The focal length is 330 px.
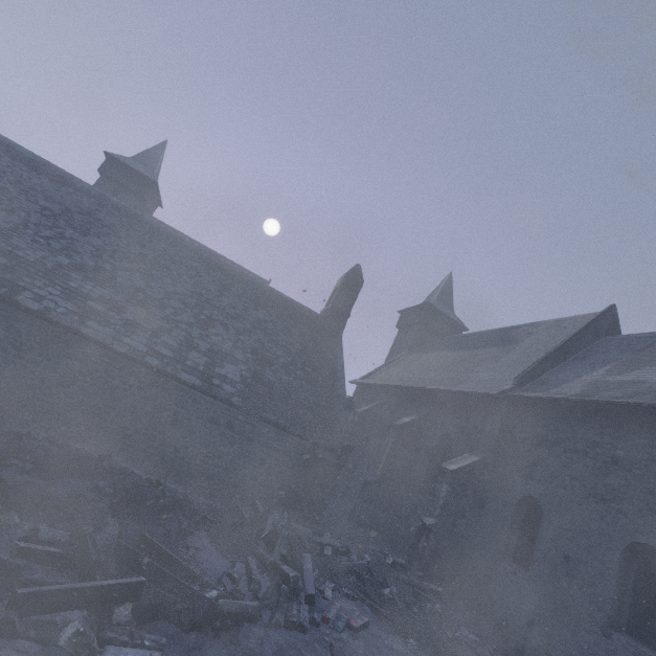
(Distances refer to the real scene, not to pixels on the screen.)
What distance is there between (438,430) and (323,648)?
1023 cm

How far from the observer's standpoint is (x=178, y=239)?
17.6 m

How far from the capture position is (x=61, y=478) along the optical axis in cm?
653

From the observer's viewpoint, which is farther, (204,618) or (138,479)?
(138,479)

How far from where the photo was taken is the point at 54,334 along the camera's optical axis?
33.0 feet

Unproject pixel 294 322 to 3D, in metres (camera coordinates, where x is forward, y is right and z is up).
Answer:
(17.49, -1.75, 0.25)

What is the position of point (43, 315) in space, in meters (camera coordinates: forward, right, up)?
(9.88, -8.43, 0.36)

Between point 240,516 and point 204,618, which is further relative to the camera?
point 240,516

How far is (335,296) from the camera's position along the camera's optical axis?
64.3ft

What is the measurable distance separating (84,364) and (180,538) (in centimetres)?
677

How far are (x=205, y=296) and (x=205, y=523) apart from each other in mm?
9857

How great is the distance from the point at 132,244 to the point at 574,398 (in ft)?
58.6

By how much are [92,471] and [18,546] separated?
3177 mm

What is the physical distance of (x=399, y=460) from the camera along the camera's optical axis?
1537 cm

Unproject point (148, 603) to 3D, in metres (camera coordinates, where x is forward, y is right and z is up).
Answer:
(4.54, -2.46, -3.77)

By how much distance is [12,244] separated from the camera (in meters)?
11.2

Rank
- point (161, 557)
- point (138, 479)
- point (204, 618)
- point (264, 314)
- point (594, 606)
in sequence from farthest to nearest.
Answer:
1. point (264, 314)
2. point (594, 606)
3. point (138, 479)
4. point (161, 557)
5. point (204, 618)

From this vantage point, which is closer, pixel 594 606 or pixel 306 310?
pixel 594 606

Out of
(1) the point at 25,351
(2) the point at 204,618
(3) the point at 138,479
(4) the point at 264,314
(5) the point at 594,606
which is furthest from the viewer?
(4) the point at 264,314

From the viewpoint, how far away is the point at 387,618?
305 inches

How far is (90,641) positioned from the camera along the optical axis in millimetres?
3690

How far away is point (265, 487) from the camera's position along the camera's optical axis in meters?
11.5

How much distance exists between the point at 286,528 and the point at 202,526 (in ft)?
8.31
